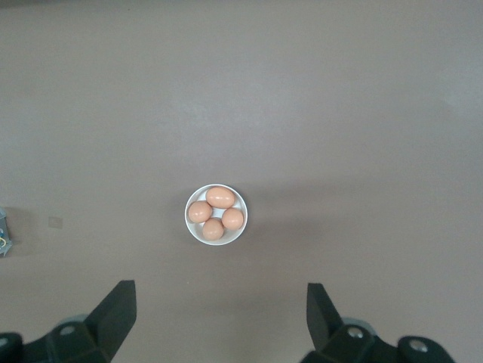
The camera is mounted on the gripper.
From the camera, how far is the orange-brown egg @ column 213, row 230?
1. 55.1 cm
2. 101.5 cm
1
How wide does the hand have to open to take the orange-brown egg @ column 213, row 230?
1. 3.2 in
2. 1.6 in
2
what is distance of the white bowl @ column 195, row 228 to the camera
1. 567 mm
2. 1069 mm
1
